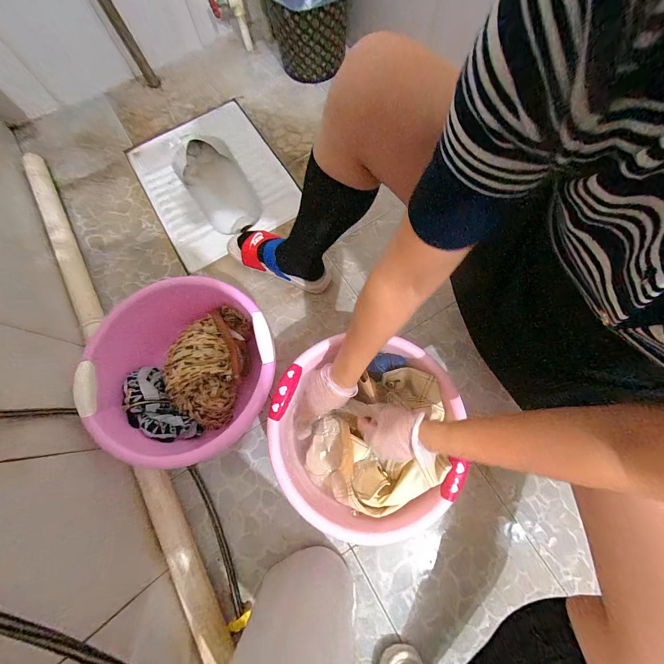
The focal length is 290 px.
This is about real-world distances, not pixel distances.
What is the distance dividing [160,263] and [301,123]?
566 mm

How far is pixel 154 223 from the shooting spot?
30.96 inches

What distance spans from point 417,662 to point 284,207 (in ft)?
3.239

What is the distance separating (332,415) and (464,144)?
44.2 cm

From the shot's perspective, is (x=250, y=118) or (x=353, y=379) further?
(x=250, y=118)

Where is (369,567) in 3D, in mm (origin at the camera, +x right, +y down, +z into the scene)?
(73, 455, 558)

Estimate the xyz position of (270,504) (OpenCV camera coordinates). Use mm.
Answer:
(-125, 352, 589)

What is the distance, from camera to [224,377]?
0.584 m

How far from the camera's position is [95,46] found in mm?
840

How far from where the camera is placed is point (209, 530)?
0.568 metres

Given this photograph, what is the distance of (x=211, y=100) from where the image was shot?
0.911 metres

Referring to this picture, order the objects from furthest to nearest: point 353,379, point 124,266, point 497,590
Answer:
point 124,266 > point 497,590 > point 353,379

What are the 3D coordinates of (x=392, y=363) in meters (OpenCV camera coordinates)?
(0.113, 0.059, 0.544)

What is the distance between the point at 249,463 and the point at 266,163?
76.6 cm

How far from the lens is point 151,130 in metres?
0.874

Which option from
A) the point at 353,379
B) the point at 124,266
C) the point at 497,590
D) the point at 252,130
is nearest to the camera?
the point at 353,379

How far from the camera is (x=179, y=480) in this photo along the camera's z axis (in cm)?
58.3

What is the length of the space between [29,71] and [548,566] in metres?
1.806

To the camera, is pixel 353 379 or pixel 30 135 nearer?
pixel 353 379

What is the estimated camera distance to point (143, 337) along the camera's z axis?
1.877ft

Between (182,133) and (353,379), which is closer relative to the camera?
(353,379)

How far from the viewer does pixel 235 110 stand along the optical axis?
2.797ft

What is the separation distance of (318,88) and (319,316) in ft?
2.333
